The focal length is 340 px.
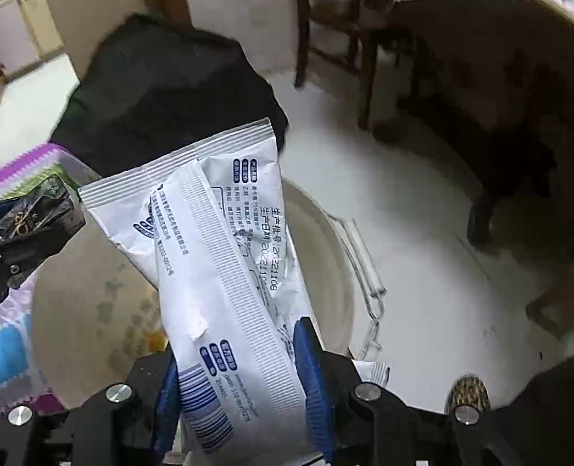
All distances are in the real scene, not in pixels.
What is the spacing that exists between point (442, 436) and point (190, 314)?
0.269 feet

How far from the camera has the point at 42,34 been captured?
1.867 metres

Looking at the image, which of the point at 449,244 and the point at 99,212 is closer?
the point at 99,212

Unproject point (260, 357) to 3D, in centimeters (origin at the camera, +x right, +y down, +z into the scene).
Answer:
(-0.8, 3.8, 9.9)

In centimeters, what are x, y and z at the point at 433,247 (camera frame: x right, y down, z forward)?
(41.6, 3.6, 89.0)

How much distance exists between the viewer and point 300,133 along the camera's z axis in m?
1.207

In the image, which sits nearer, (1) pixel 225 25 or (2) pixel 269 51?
(1) pixel 225 25

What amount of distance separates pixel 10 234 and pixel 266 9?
4.896 feet

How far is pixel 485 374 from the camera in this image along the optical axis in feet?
2.177

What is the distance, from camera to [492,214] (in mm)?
872

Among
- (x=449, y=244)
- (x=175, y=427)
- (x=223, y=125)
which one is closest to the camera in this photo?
(x=175, y=427)

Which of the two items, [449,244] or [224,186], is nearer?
[224,186]

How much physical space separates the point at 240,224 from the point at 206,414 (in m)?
0.068

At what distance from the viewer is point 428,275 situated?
837 millimetres

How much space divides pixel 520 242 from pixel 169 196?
3.655 ft

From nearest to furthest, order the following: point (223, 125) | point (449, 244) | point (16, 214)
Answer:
point (16, 214) → point (449, 244) → point (223, 125)

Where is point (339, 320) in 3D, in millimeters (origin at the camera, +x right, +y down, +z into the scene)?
(34, 54, 205)

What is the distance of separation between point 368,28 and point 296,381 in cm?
111.6

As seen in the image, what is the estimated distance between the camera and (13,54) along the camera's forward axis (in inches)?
71.67

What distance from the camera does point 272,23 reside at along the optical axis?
4.324 ft

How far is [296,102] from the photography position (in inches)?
52.51

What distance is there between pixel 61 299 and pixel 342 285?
0.217 m

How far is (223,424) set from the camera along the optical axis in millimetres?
92
